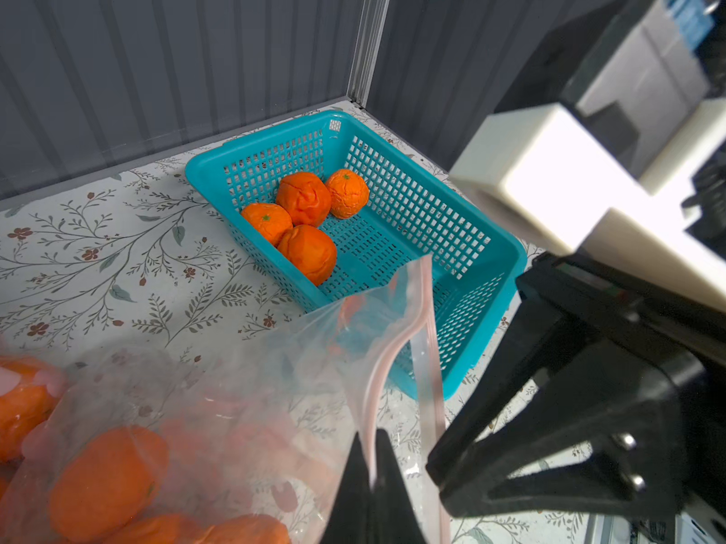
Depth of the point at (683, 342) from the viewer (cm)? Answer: ~8.8 cm
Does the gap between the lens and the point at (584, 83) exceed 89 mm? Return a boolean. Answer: False
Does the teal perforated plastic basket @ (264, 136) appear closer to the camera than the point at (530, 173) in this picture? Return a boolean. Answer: False
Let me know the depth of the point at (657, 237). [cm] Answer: ~6.9 cm
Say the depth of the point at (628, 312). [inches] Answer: ~3.9 in
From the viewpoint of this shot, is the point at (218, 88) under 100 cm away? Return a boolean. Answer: True
